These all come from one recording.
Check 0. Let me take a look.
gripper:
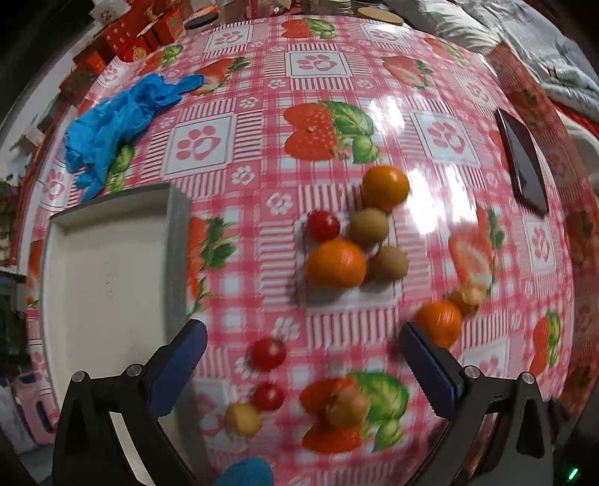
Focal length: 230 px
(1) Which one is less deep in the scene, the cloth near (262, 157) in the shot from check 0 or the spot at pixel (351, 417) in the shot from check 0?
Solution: Pretty sure it's the spot at pixel (351, 417) in the shot from check 0.
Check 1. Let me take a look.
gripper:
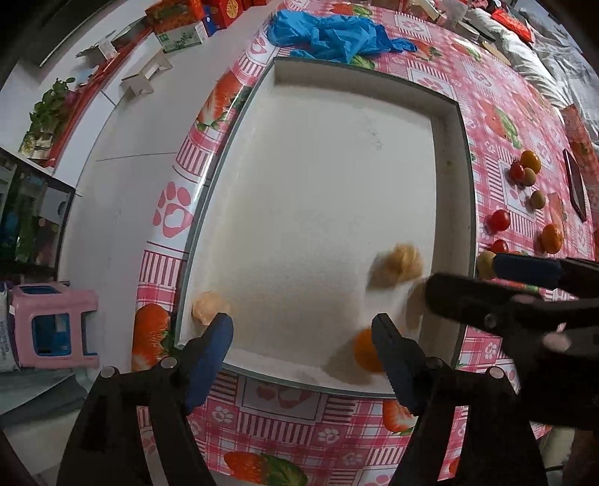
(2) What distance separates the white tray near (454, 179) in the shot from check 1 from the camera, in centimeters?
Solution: Somewhere near 18.0 centimeters.
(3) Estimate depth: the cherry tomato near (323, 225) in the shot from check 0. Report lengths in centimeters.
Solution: 15.2 centimeters or so.
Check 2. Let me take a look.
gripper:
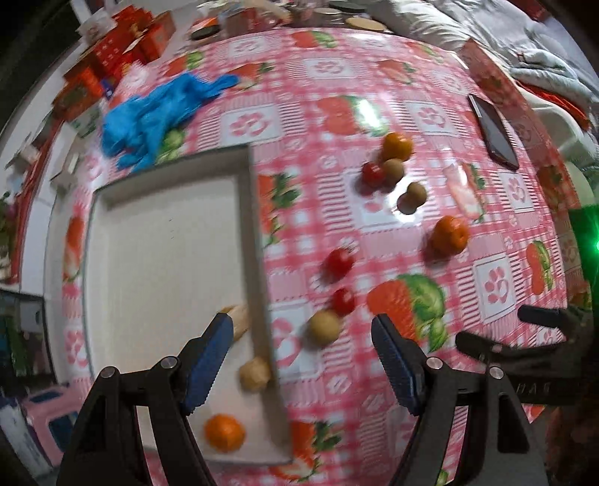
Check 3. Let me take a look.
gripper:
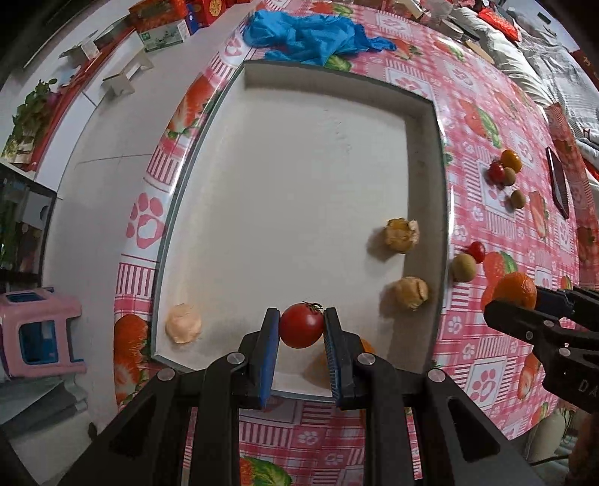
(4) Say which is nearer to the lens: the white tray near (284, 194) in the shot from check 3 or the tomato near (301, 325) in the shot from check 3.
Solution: Pretty sure it's the tomato.
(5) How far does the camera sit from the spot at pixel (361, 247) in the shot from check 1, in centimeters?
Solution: About 18.1 centimeters from the camera.
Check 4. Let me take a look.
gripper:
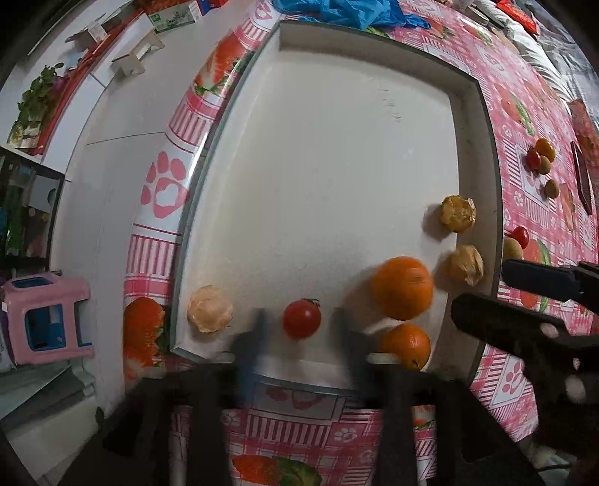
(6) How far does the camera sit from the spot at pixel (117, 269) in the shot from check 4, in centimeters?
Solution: About 16.3 centimeters from the camera.
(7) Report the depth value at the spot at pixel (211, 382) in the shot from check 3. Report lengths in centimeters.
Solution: Depth: 6.3 centimeters.
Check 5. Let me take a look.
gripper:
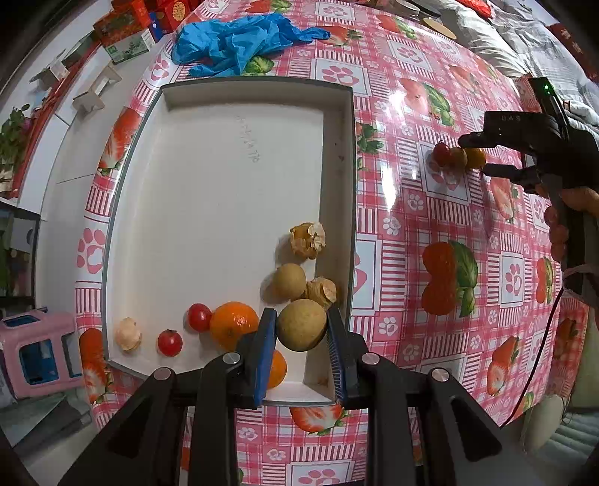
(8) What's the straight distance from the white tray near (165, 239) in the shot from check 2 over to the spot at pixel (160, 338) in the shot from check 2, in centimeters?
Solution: Just about 9.9 centimeters.
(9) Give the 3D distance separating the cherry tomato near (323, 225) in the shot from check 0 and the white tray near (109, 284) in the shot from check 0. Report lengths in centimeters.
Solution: Straight line: 20.1 centimeters.
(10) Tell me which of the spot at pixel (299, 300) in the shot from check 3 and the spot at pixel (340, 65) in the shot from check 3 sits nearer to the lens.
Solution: The spot at pixel (299, 300) in the shot from check 3 is closest.
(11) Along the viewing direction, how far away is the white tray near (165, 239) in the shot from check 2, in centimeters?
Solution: Close to 20.7 centimeters.
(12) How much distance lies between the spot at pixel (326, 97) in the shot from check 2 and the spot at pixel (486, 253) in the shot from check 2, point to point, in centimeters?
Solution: Somewhere around 28.3 centimeters.
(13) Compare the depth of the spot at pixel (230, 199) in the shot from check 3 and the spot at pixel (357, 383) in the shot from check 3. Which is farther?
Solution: It would be the spot at pixel (230, 199) in the shot from check 3.
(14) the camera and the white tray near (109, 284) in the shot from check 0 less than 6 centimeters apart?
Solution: No.
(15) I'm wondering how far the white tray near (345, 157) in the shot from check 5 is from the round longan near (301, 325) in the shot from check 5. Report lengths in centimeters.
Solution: Looks like 15.9 centimeters.
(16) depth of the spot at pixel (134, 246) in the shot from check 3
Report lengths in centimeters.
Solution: The depth is 15.1 centimeters.
